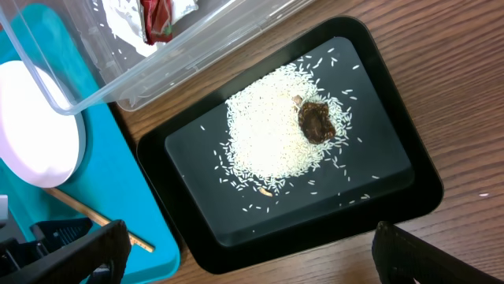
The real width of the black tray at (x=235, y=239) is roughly 27.8 cm.
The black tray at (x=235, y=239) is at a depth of 33.2 cm.
